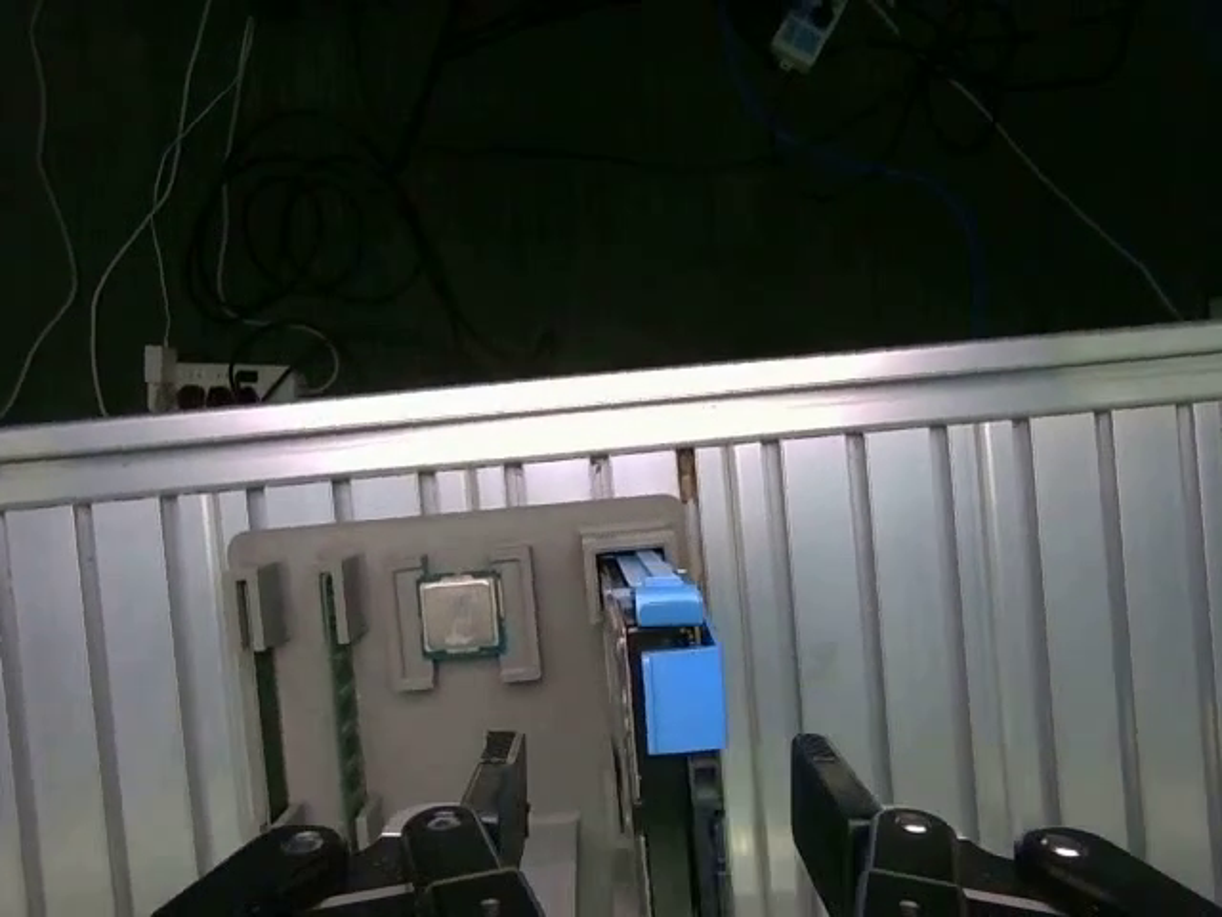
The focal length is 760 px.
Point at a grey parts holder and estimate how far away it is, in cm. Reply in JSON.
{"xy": [413, 717], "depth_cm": 33.9}
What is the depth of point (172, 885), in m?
0.345
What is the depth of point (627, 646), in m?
0.194
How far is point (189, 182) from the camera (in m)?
1.168
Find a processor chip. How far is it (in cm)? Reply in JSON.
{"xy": [461, 606], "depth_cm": 32.7}
